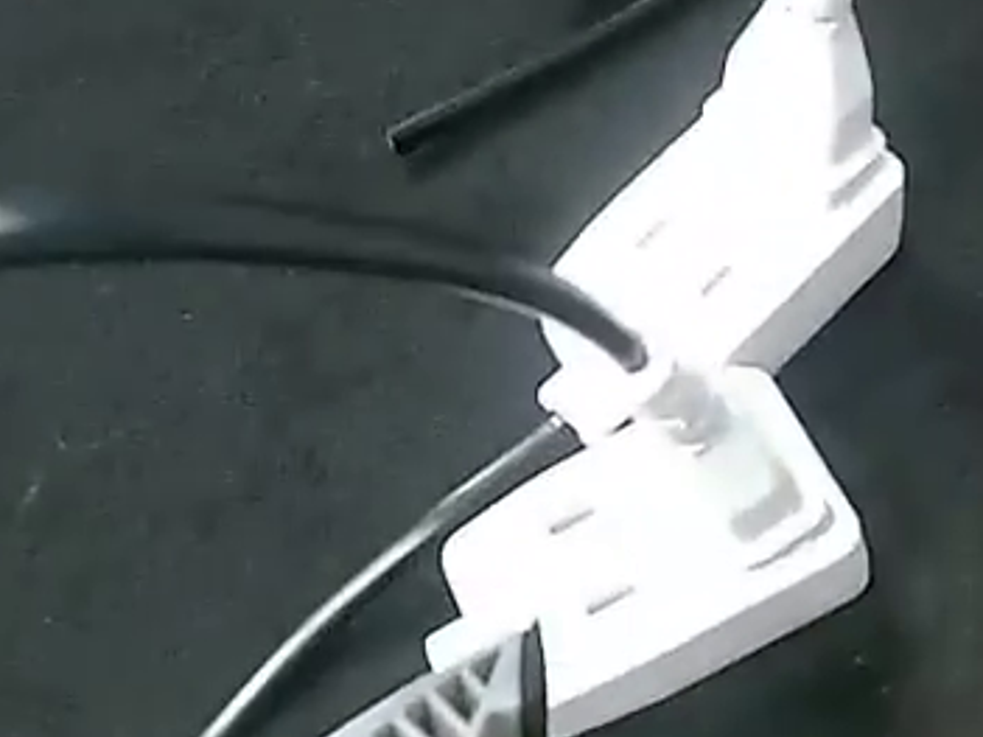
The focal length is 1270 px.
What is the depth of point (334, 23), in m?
0.22
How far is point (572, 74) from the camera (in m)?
0.21
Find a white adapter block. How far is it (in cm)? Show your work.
Pixel: (659, 559)
Edges: (574, 458), (695, 683)
Size in pixels = sqrt((695 - 574)^2 + (683 - 458)^2) = 255 px
Actual size: about 3.1 cm
Distance from the camera = focal length * actual size / size in pixels = 1270 * 3.1 / 255 = 15.4 cm
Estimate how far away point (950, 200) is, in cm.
18.6
